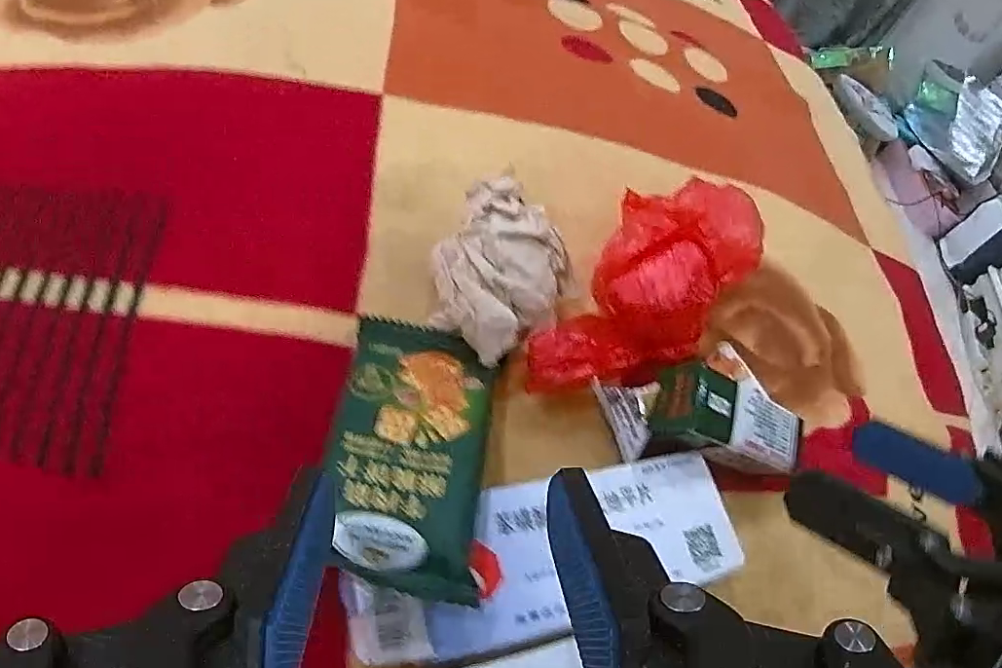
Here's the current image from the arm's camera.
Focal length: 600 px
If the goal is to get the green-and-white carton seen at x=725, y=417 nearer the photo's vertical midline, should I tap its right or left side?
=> right
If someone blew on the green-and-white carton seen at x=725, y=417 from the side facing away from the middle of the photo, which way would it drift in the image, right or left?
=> left
